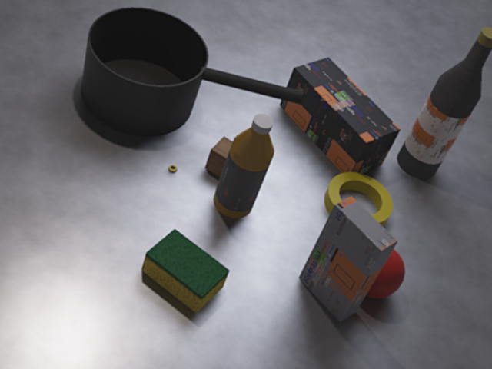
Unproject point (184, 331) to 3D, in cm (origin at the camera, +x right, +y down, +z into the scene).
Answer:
(-8.6, 20.5, 125.5)

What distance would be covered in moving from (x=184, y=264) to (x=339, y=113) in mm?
414

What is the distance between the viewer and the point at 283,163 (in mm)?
1537

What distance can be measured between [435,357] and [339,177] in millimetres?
343

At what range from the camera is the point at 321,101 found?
1543 millimetres

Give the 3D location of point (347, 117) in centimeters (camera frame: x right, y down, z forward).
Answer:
(17.0, -11.3, 151.8)

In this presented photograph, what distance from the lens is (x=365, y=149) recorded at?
150.4 cm

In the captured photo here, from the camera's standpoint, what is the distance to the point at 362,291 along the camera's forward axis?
1.298 meters

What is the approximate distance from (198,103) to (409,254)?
0.450m

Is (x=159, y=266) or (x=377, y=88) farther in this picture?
(x=377, y=88)

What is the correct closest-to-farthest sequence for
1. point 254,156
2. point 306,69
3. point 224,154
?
point 254,156 → point 224,154 → point 306,69

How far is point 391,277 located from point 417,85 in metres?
0.576

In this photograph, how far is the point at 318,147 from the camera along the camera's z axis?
1.586 meters

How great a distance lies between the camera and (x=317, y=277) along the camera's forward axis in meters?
1.337

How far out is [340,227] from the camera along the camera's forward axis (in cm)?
126.0

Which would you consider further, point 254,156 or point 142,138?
point 142,138

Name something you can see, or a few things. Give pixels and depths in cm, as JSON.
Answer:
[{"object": "box", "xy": [347, 258], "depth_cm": 127.4}]

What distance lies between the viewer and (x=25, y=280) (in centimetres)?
124.4
